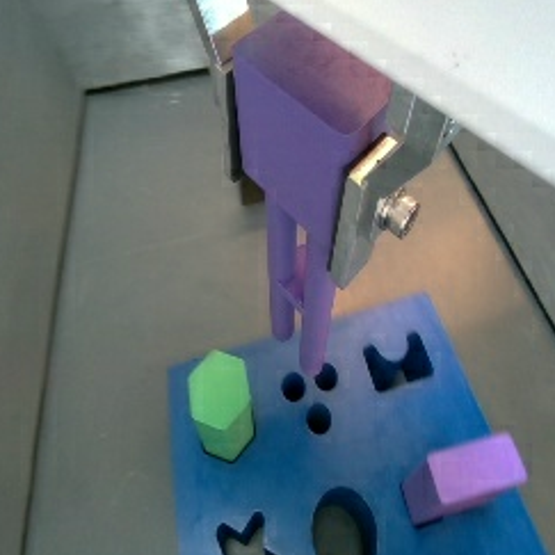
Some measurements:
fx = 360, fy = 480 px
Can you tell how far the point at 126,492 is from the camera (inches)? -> 11.3 in
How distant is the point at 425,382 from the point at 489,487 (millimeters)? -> 86 mm
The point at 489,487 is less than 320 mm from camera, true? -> Yep
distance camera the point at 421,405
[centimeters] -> 27.2 cm
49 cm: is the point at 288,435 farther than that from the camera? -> Nope
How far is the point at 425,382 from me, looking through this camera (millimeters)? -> 280 mm
